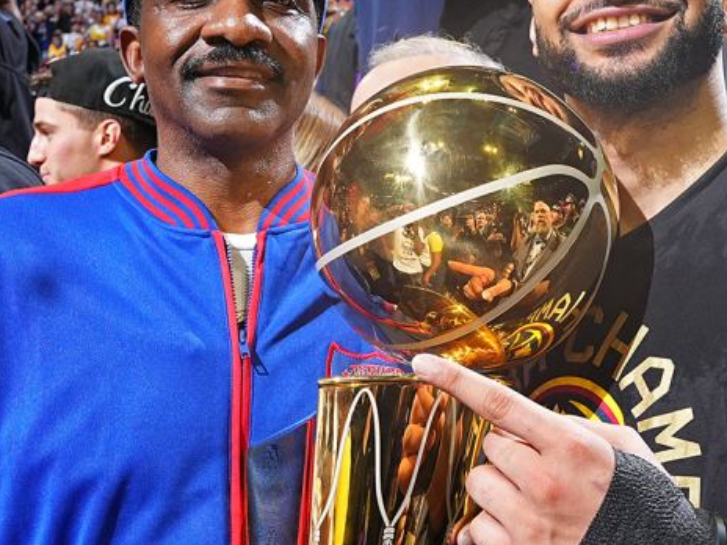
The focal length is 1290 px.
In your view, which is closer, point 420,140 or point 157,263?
point 420,140

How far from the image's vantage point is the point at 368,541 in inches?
45.9

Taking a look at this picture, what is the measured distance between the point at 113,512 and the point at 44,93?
351 centimetres

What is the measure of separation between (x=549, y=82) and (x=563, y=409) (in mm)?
413

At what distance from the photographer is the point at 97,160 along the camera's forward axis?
4518 mm

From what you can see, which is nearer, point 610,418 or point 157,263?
point 610,418

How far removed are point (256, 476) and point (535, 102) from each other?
441 millimetres

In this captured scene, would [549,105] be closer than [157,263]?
Yes

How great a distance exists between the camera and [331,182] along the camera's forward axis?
121 centimetres

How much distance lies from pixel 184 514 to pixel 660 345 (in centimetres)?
62

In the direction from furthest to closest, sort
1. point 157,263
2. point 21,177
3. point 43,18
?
point 43,18, point 21,177, point 157,263

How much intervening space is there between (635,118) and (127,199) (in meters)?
0.71

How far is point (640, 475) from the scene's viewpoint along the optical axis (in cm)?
116

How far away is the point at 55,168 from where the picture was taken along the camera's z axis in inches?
180

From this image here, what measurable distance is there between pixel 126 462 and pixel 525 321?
609 mm

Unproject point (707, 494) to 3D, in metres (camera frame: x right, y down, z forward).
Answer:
(0.39, 0.25, 1.43)

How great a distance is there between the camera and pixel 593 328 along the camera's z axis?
1.51 m

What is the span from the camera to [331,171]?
1213mm

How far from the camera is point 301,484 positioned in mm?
1211

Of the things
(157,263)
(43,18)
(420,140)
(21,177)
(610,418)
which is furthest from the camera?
(43,18)

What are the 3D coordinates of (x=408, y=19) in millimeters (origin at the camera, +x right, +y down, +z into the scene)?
(149, -817, 4241)

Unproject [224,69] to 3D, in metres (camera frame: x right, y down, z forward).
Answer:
(-0.19, -0.28, 1.81)

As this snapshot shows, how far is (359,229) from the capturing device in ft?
3.86
